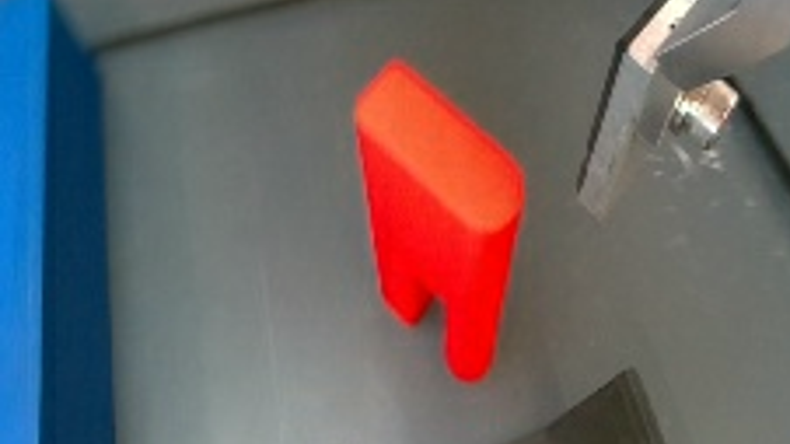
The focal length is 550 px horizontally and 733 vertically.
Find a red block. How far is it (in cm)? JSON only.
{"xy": [445, 201], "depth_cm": 14.7}
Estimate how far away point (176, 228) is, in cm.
25.4
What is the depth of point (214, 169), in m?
0.269
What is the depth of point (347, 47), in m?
0.302
